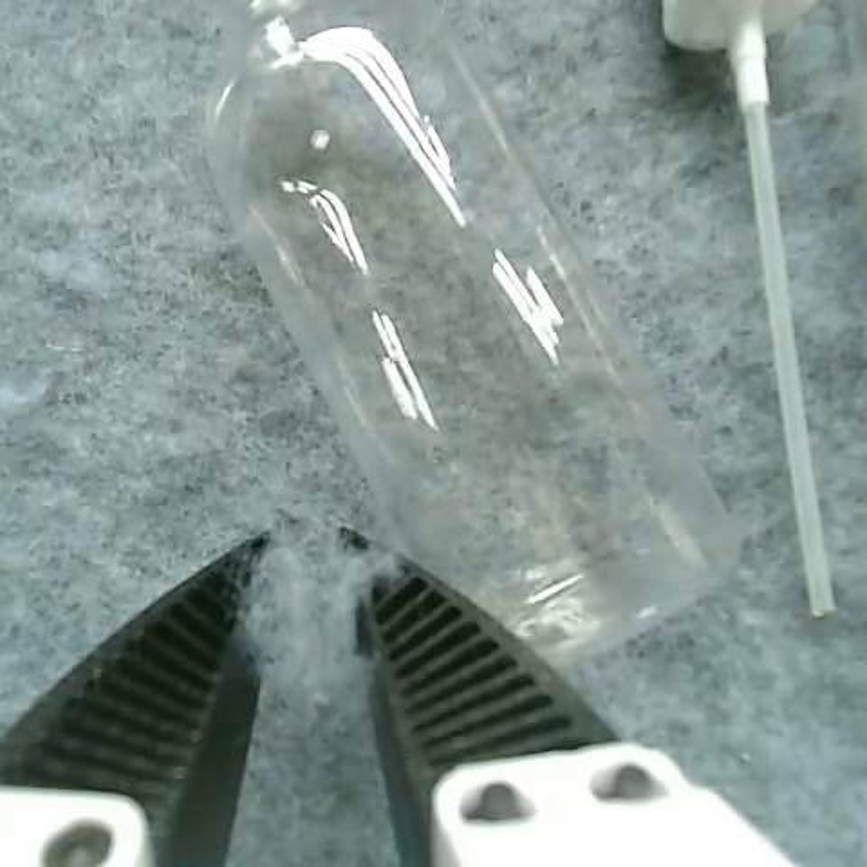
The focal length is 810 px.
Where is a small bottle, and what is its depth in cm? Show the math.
Pixel: (526, 465)
Opposite edges: (319, 387), (568, 244)
Apparent size = √((568 - 319)² + (387 - 244)²) = 287 px
True size ≈ 5.0 cm
Depth = focal length × true size / apparent size = 810 × 5.0 / 287 = 14.1 cm
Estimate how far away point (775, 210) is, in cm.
14.0
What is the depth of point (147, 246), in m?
0.145
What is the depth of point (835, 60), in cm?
14.2
